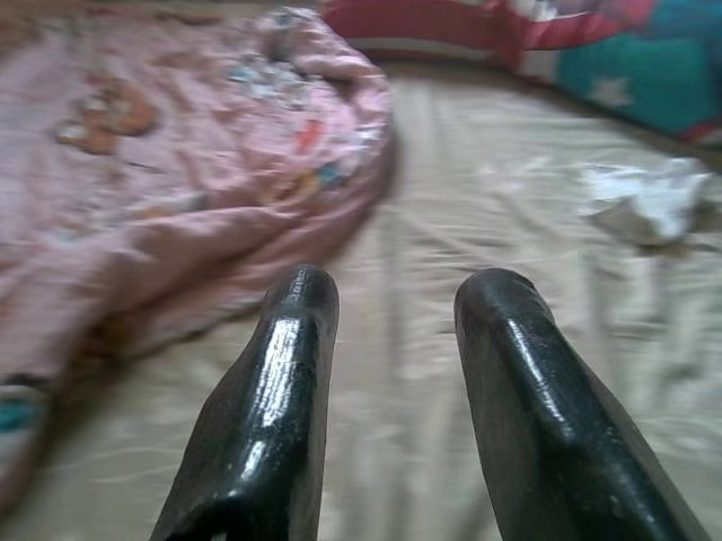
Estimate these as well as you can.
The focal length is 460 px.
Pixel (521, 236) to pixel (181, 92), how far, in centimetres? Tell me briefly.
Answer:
Best guess: 62.5 cm.
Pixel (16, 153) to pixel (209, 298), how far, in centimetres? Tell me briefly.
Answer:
Best guess: 43.2 cm.
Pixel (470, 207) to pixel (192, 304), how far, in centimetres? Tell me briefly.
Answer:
Best guess: 37.3 cm.
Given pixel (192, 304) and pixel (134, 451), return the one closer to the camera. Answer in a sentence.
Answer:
The closer one is pixel (134, 451).
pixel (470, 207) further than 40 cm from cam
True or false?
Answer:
True.
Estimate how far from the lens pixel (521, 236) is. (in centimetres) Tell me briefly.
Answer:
Maybe 57.6 cm.
